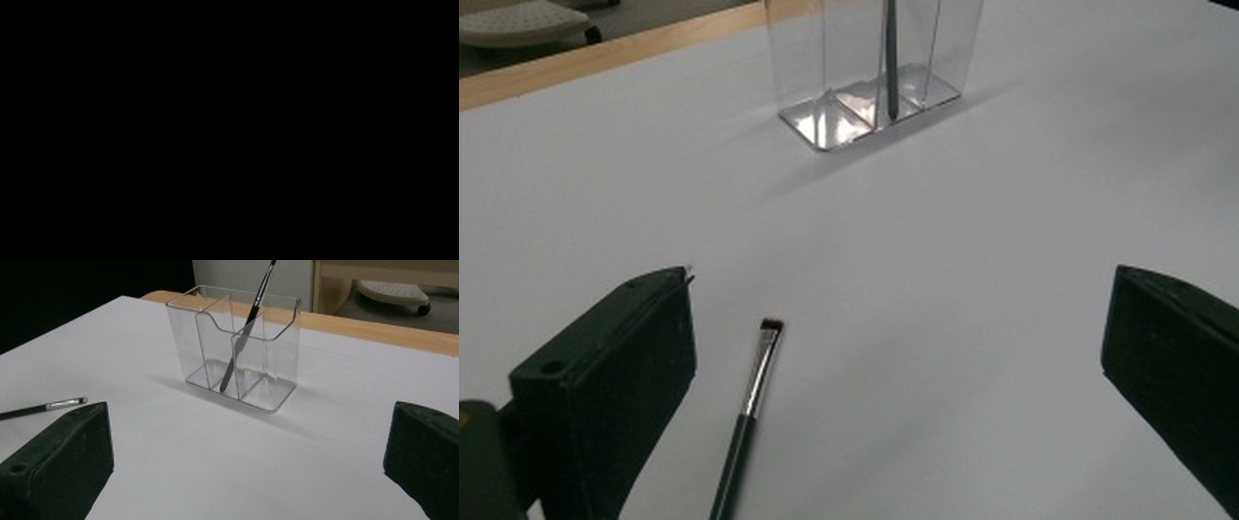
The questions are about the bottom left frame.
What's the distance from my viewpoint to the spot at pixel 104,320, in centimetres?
Measured from the camera, the spot at pixel 104,320 is 56.1 centimetres away.
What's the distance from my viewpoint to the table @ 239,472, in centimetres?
Measured from the camera, the table @ 239,472 is 26.0 centimetres away.
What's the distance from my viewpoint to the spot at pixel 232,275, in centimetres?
Measured from the camera, the spot at pixel 232,275 is 163.9 centimetres away.
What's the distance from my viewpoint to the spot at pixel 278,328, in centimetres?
Measured from the camera, the spot at pixel 278,328 is 31.2 centimetres away.
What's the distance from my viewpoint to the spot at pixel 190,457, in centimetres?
Measured from the camera, the spot at pixel 190,457 is 27.9 centimetres away.
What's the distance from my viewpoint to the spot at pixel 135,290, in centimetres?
Measured from the camera, the spot at pixel 135,290 is 157.1 centimetres away.
